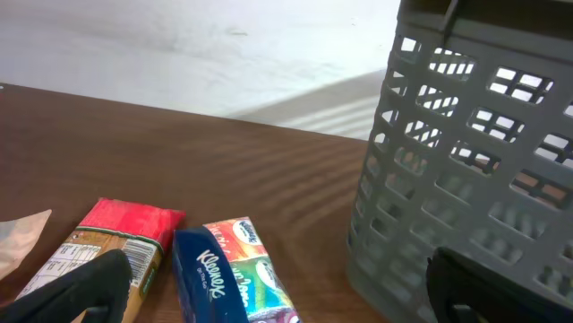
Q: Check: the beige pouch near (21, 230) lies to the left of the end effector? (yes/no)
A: yes
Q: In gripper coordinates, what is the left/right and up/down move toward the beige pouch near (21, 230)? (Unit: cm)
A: 23.9 centimetres to the left, 9.7 centimetres down
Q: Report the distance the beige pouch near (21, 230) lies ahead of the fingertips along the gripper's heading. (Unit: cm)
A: 13.4 centimetres
